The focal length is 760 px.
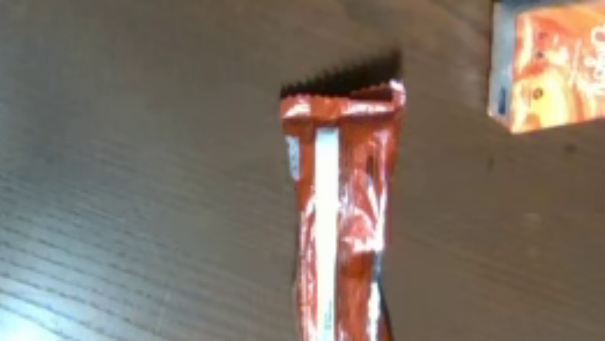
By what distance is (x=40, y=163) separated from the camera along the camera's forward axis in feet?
1.01

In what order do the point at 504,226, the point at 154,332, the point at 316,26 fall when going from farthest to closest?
the point at 504,226, the point at 154,332, the point at 316,26

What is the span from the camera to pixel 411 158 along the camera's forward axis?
0.36 meters

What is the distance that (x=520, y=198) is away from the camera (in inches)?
14.95

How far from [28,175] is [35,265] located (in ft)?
0.14

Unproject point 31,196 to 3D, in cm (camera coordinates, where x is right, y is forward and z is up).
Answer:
(-11.7, 31.1, -1.1)

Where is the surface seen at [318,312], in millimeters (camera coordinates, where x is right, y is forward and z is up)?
(6, 352, -65)

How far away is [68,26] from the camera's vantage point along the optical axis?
11.57 inches

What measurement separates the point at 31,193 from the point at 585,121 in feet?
0.83

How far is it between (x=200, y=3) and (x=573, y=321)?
0.830 feet

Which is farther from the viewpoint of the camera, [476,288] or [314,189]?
[476,288]

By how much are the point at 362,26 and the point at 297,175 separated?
6.8 centimetres

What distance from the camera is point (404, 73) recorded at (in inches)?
13.47

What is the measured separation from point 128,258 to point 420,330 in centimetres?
15.2

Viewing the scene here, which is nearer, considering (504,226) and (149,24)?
(149,24)

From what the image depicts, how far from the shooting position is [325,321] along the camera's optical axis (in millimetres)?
354

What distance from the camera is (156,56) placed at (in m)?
0.31

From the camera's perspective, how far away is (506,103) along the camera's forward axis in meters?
0.34

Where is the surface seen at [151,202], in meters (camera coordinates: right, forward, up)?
(-0.067, 0.328, -0.014)

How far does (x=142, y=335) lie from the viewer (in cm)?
34.8

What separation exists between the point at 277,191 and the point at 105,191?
77 millimetres

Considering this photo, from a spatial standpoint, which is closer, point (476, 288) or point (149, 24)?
point (149, 24)

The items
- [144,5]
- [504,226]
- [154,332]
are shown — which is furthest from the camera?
[504,226]
